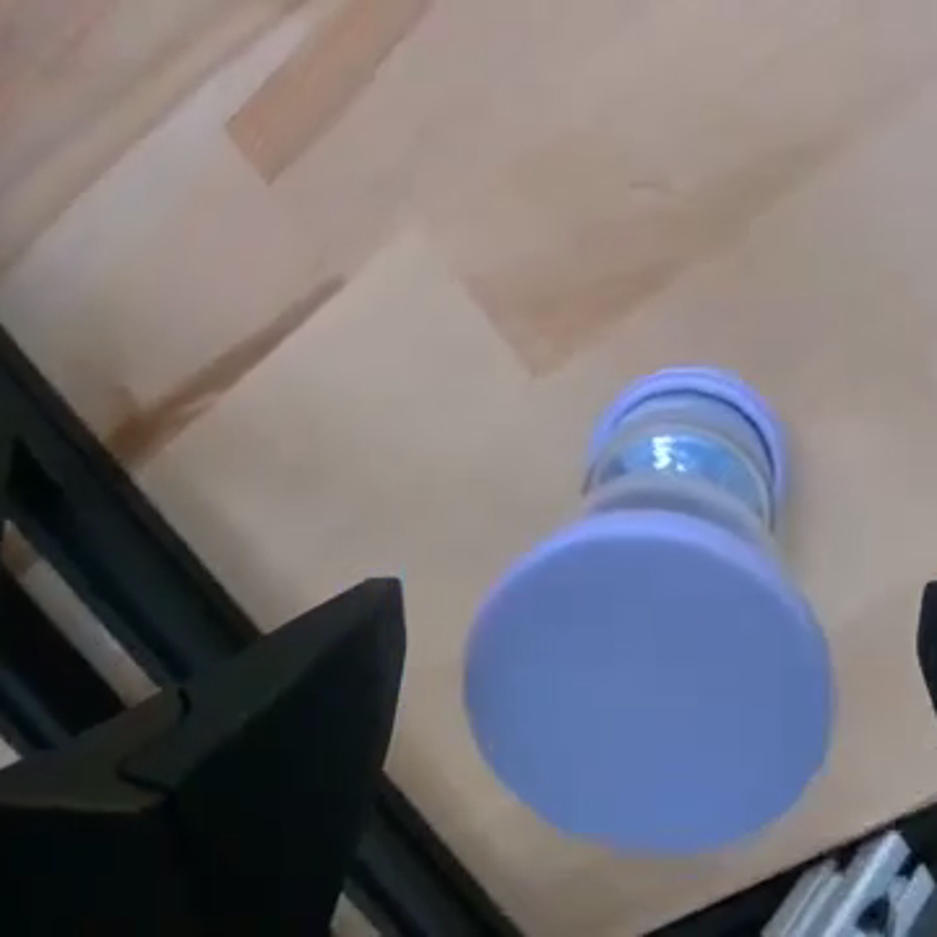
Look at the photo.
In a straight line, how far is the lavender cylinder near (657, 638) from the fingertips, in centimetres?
That's about 1.4 cm.

